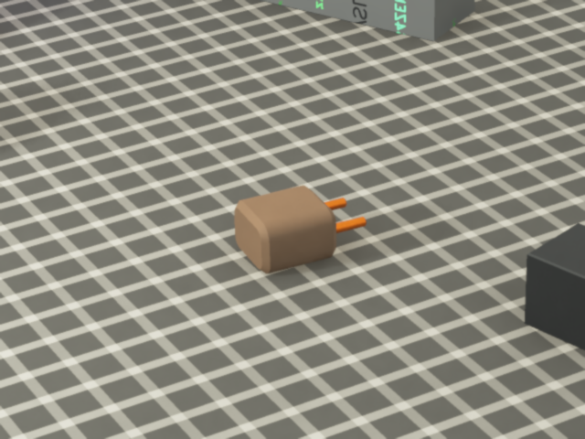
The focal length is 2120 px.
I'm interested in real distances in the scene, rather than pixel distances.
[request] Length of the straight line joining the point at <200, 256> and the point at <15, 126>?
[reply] Roughly 15.9 centimetres
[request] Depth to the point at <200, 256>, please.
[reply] Roughly 91.1 centimetres
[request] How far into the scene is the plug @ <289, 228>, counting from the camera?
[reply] Roughly 88.7 centimetres
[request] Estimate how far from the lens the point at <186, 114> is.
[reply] Roughly 103.1 centimetres
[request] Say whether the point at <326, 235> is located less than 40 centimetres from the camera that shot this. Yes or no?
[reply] No
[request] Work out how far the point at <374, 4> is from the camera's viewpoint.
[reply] Roughly 110.7 centimetres
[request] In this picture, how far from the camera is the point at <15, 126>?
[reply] Roughly 102.4 centimetres
